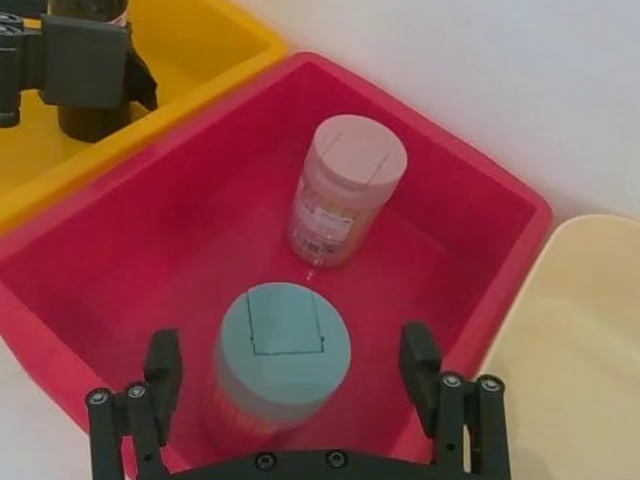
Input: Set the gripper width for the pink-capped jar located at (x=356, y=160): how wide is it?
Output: around 1.8 in
